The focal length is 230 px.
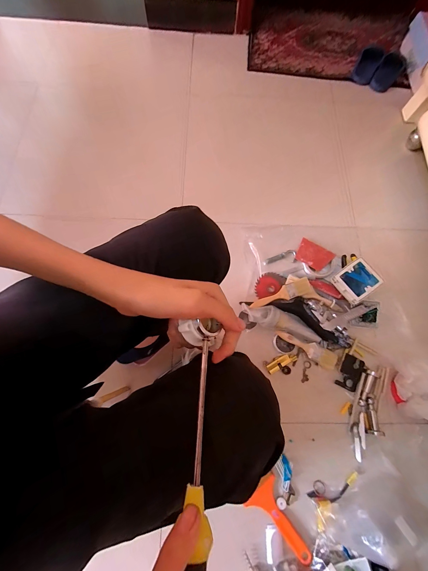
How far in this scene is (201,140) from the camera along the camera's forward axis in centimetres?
130.0

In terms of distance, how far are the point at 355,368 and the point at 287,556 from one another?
1.549 feet

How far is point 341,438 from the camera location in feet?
2.03

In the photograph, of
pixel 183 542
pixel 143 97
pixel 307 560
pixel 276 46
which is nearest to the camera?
pixel 183 542

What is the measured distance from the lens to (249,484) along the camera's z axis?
21.1 centimetres

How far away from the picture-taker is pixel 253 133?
1.17 metres

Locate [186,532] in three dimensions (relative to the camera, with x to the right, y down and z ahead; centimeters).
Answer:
(-1.5, 13.4, 12.7)

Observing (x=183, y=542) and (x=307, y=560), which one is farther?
(x=307, y=560)

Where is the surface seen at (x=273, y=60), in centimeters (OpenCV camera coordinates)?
(26.5, -99.7, 103.5)

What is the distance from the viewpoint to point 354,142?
1.05m

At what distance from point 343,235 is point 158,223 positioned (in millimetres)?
757

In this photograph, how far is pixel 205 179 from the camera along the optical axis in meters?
1.39

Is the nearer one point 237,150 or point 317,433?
point 317,433

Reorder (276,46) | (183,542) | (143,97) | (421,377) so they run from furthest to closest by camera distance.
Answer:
(143,97)
(276,46)
(421,377)
(183,542)

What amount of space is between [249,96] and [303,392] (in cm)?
122.9

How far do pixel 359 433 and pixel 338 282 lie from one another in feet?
1.34

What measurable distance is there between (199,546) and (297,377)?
1.970 feet

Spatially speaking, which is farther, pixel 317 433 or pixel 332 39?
pixel 332 39

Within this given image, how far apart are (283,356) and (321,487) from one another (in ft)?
1.08

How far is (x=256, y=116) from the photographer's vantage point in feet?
3.58

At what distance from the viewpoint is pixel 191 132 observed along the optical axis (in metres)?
1.32

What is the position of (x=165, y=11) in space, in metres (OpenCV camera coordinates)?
(-0.211, -1.187, 1.010)

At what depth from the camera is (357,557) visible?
53.2cm
